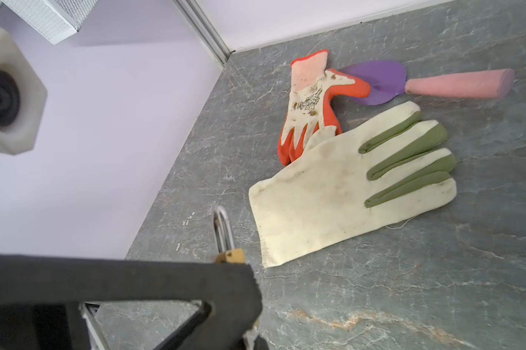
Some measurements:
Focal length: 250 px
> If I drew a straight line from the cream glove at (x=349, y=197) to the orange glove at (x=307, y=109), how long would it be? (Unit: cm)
Around 16.7 centimetres.
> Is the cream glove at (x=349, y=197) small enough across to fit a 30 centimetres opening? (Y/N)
Y.
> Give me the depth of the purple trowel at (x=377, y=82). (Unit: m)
Around 0.362 metres.
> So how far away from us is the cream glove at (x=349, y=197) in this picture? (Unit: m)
Around 0.321 metres.
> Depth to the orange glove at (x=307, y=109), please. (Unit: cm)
Around 40.6 centimetres.
